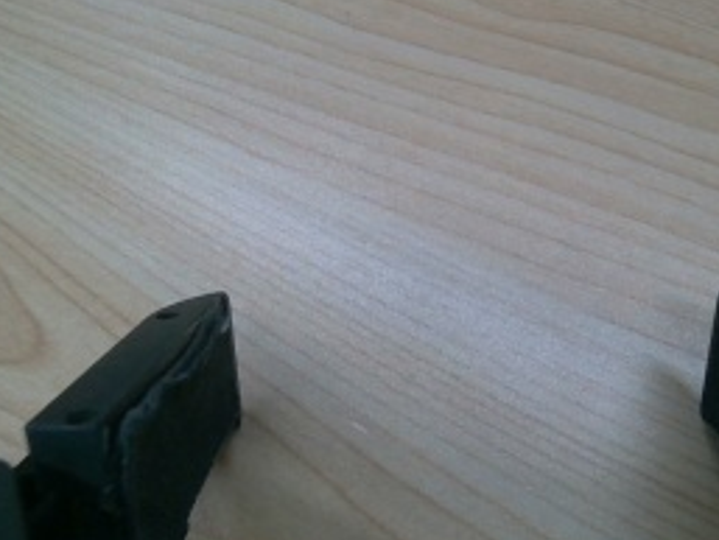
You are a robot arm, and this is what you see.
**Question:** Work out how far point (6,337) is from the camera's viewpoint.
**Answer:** Estimated at 4.9 inches.

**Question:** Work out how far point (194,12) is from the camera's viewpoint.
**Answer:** Estimated at 6.3 inches.

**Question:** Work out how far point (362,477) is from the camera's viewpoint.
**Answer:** Estimated at 4.2 inches.

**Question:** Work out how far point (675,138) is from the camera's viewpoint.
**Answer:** Estimated at 5.1 inches.

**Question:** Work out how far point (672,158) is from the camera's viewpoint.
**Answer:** Estimated at 5.1 inches.

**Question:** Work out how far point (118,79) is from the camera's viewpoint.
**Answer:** Estimated at 5.9 inches.

